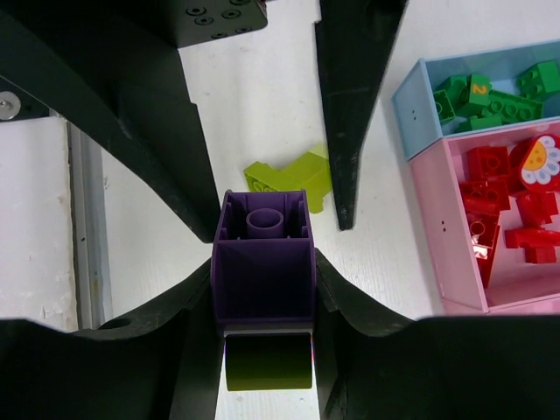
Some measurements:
Less than 200mm from the camera: is that where pixel x=154, y=110 is?
yes
Say the depth of pixel x=340, y=341. Reply in plain English.
Roughly 65mm from the viewpoint.
distance camera pixel x=251, y=341
Reply in plain English.
About 117mm from the camera.
Report the point-to-point distance between pixel x=375, y=200 and pixel x=31, y=78. Reply in plain English.
That's roughly 321mm.
